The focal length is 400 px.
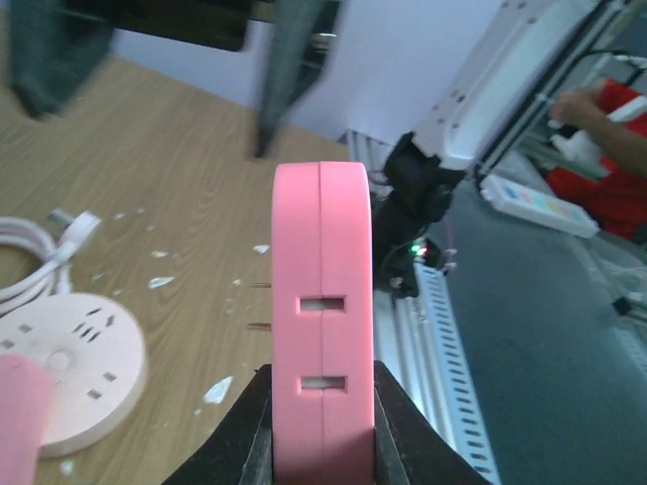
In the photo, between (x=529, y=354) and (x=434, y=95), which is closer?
(x=529, y=354)

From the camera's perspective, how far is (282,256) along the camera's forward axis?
0.205ft

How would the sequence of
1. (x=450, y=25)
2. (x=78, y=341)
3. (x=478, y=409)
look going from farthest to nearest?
(x=450, y=25) > (x=478, y=409) > (x=78, y=341)

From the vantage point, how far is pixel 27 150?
412mm

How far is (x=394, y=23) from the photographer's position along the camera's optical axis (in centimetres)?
64.0

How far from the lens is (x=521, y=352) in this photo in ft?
1.657

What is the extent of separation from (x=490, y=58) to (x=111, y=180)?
0.410 meters

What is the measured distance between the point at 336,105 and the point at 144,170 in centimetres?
39.4

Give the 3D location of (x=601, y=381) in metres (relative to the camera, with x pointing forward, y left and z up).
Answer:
(0.529, -0.376, -0.182)

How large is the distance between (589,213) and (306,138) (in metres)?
1.210

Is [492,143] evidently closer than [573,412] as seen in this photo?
No

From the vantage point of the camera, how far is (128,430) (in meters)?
0.270

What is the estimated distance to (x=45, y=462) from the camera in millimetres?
241

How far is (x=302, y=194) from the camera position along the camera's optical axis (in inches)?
2.52

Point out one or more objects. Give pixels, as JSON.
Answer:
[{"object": "white cable", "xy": [48, 269]}]

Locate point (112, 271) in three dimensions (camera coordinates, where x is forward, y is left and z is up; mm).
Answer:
(352, 187, -22)

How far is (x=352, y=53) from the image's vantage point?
668 millimetres

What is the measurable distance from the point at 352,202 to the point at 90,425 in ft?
0.814
